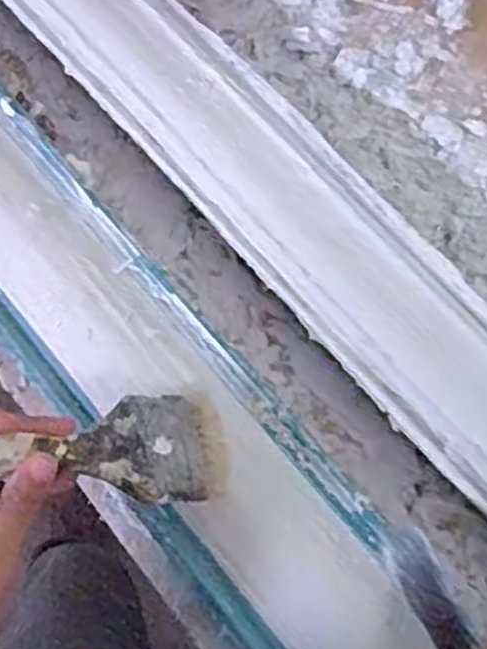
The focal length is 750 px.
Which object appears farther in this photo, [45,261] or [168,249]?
[168,249]

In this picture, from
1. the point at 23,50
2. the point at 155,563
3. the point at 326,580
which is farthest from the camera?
the point at 23,50

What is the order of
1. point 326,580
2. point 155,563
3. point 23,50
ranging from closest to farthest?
point 326,580 → point 155,563 → point 23,50

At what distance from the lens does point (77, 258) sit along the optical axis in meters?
0.481

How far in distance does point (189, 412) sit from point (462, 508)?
201 millimetres

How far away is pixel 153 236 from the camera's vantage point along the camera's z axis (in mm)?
553

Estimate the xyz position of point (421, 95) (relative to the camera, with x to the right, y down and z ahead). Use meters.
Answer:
(0.140, -0.181, 0.582)

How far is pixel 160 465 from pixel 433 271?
8.66 inches

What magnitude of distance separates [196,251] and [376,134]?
0.544ft

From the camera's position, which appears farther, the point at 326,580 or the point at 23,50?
the point at 23,50

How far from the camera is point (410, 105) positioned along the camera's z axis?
58.0 centimetres

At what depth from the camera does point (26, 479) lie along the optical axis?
358 mm

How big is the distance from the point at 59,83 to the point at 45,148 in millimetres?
100

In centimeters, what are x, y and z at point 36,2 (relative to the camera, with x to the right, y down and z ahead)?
(-15.5, -24.1, 53.2)

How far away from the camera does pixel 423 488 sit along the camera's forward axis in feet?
1.681

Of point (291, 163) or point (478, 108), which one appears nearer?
point (291, 163)

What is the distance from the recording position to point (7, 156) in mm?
494

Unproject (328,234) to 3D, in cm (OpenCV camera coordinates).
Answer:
(5.5, -6.0, 49.1)

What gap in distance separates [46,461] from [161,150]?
23.9 centimetres

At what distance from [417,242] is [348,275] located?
0.183 feet

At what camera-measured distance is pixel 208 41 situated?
530 mm

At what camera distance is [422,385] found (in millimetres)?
478

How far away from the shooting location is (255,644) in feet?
1.497
